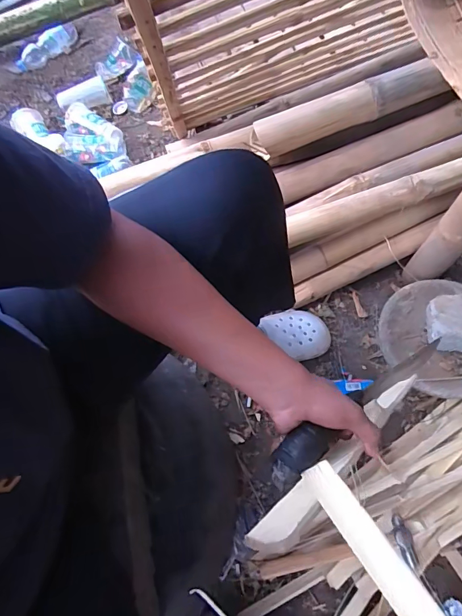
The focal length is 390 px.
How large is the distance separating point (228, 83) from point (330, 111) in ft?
0.735

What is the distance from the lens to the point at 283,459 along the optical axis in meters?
0.401

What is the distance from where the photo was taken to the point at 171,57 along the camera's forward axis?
62.5cm

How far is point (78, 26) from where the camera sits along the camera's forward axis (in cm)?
128.1

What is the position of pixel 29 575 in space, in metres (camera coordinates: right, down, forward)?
(-0.150, 0.200, 0.309)

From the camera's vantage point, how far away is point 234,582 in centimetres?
73.3

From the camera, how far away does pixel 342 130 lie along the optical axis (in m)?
0.821

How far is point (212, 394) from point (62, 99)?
96.6cm

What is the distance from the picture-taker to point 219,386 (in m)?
0.876

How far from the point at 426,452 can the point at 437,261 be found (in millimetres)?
374

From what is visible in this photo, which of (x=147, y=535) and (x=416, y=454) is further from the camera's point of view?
(x=416, y=454)

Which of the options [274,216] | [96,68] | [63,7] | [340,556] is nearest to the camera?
[274,216]

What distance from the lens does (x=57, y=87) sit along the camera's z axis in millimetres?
1218

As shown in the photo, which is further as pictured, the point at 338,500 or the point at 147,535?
the point at 147,535

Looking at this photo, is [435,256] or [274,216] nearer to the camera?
[274,216]

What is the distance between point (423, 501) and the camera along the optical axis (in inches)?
27.72

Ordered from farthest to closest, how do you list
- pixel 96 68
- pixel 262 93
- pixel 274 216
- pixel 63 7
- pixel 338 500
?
1. pixel 96 68
2. pixel 63 7
3. pixel 262 93
4. pixel 274 216
5. pixel 338 500

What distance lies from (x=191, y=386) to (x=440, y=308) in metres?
0.505

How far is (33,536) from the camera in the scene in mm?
314

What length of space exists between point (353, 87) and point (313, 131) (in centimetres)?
12.7

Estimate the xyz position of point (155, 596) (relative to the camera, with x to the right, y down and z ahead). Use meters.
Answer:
(-0.102, 0.393, 0.555)

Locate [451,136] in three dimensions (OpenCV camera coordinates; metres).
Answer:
(0.489, -0.381, 0.841)

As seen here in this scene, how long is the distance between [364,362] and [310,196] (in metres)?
0.384
